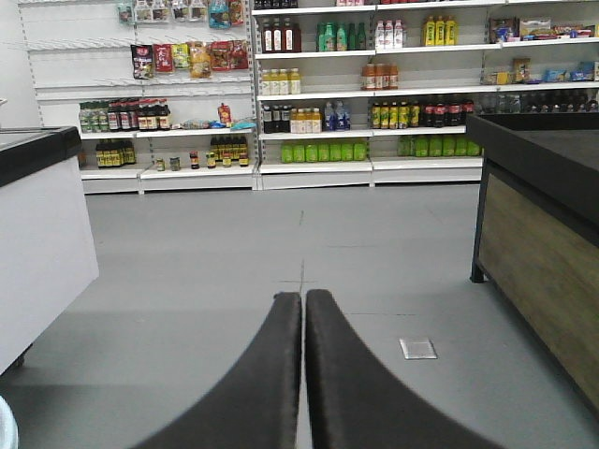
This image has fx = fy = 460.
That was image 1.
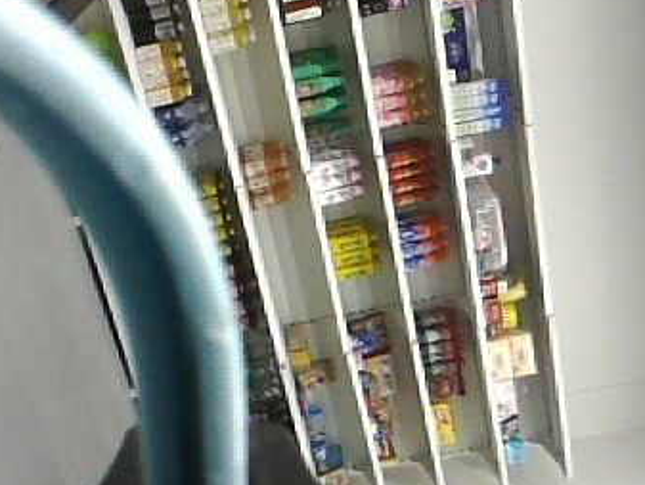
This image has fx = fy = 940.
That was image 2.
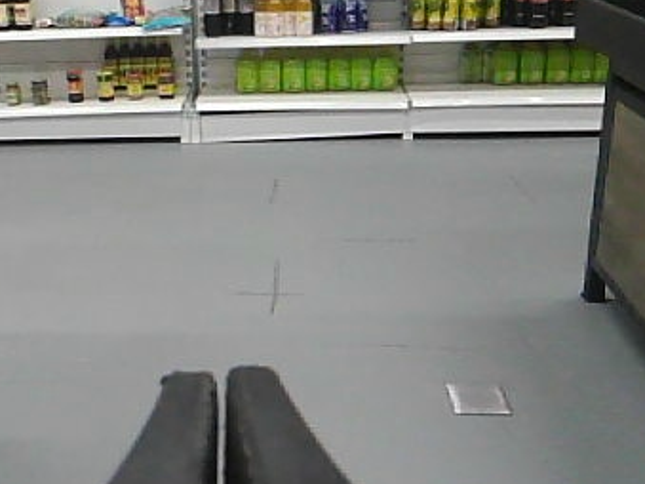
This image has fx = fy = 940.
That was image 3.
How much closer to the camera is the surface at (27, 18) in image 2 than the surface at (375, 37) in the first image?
3.40 m.
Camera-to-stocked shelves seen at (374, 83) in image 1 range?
3.58 m.
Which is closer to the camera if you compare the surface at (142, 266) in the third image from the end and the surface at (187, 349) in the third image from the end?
The surface at (187, 349) in the third image from the end.
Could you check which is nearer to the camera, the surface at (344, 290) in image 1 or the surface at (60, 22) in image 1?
The surface at (344, 290) in image 1.
